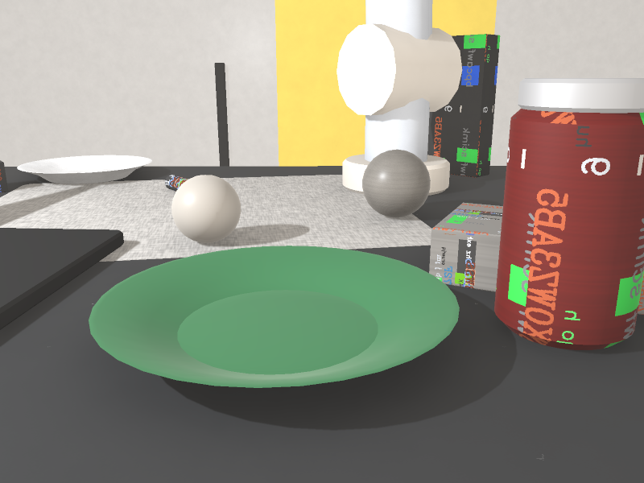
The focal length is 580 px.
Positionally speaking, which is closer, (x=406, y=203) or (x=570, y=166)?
(x=570, y=166)

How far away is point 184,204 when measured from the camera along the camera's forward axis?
45.5 cm

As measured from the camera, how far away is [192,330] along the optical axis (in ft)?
1.014

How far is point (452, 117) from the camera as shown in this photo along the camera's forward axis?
0.799 metres

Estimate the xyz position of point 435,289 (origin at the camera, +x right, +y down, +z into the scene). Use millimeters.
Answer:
(64, 27, 324)

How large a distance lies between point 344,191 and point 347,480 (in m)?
0.522

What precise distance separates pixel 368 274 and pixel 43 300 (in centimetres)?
20.5

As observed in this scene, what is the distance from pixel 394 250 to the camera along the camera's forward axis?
0.463 meters

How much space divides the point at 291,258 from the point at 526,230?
0.526 ft

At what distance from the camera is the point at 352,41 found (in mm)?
663

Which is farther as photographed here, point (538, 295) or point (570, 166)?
point (538, 295)

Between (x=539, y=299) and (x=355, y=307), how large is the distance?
103 millimetres

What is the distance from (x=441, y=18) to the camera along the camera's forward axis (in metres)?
1.510

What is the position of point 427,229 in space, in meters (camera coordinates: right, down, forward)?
(0.097, -0.011, 0.527)

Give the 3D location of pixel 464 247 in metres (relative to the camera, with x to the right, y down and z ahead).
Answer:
(0.093, 0.004, 0.374)

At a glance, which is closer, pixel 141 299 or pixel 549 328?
pixel 549 328

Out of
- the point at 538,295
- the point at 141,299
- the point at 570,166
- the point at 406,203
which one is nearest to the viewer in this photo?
the point at 570,166

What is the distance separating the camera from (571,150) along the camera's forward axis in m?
0.265

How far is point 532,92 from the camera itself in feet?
0.914

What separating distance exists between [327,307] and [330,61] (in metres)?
1.311

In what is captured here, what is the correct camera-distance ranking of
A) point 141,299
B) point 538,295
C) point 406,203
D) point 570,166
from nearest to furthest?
point 570,166, point 538,295, point 141,299, point 406,203

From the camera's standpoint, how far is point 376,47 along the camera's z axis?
0.634 m

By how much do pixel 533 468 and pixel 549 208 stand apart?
4.94 inches
